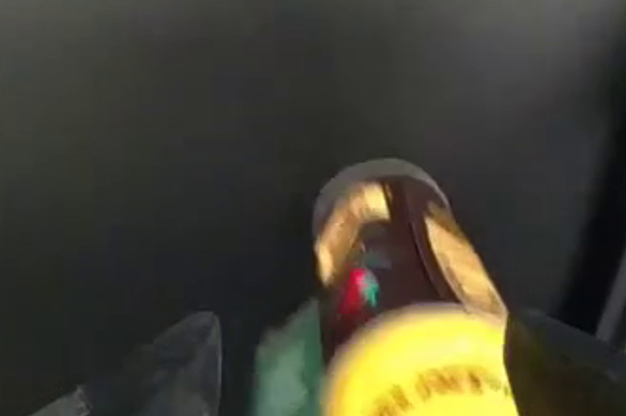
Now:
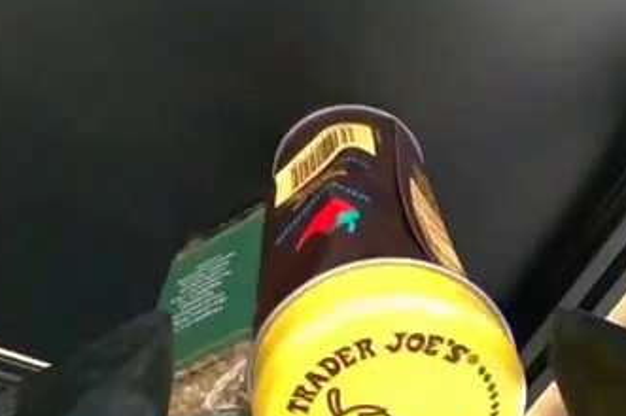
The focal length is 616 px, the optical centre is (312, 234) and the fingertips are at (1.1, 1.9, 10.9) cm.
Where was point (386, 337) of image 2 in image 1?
[416, 387]
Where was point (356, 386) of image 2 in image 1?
out of view
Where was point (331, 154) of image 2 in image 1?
[352, 219]
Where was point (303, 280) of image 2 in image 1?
[343, 340]
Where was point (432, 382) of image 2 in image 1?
[467, 412]
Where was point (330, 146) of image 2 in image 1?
[349, 212]
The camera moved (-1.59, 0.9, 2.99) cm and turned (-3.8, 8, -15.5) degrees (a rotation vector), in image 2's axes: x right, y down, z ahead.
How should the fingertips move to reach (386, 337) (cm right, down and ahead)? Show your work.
Match in image 1: (416, 387)
Lens distortion: small
With the camera's turn undone = (416, 387) rotated by (3.8, -8, 15.5) degrees = (291, 354)
Parallax in x = 291 - 386 = -95 px
Pixels from centre = 291 - 312 = -21 px
Depth = (focal length * move right - pixels from centre * move ahead) / parallax = (616 * (-1.59) - (-21) * 2.99) / (-95) = (-979.44 - (-62.79)) / (-95) = -916.65 / (-95) = 9.6 cm
Right of the camera = (x - centre x) * depth / focal length = (386 - 312) * 9.6 / 616 = 1.2 cm
Down from the camera = (y - centre y) * depth / focal length = (337 - 234) * 9.6 / 616 = 1.6 cm
From the fingertips = (right, down, depth) - fingertips = (1.2, 1.6, 9.6) - (1.1, 1.9, 10.9) = (0.1, -0.3, -1.3) cm
Between the fingers? yes
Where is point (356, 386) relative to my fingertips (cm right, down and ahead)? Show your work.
Match in image 1: out of view, so can't triangulate
Depth by eye: about 10.1 cm
Right of the camera = (x - centre x) * depth / focal length = (356 - 312) * 10.1 / 616 = 0.7 cm
Down from the camera = (y - centre y) * depth / focal length = (386 - 234) * 10.1 / 616 = 2.5 cm
From the fingertips = (right, down, depth) - fingertips = (0.7, 2.5, 10.1) - (1.1, 1.9, 10.9) = (-0.4, 0.6, -0.8) cm
Between the fingers? yes
